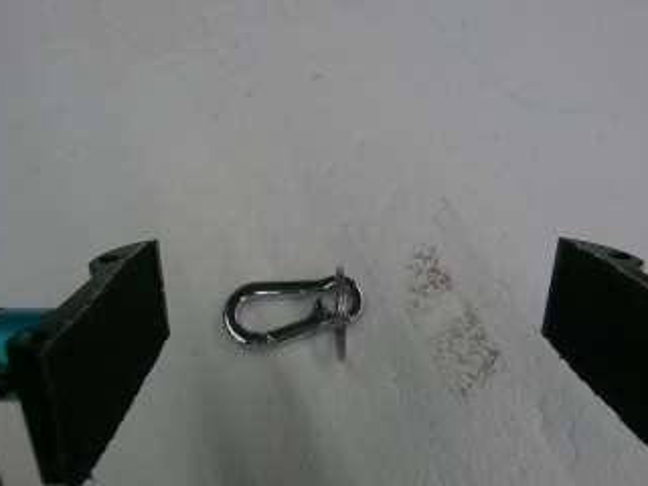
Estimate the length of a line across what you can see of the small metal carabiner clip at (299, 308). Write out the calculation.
Real span ≈ 4.5 cm
Endpoints: (230, 299), (359, 316)
Span in the image = √((359 - 230)² + (316 - 299)²) = 130 px
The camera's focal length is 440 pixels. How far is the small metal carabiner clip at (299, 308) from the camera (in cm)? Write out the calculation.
Distance from the camera = focal length × real span / span in the image = 440 × 4.5 / 130 = 15.2 cm
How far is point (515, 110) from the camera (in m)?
0.20
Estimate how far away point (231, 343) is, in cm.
15.1
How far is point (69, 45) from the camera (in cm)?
21.2
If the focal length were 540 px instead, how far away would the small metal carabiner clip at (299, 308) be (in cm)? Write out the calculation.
Distance from the camera = focal length × real span / span in the image = 540 × 4.5 / 130 = 18.7 cm
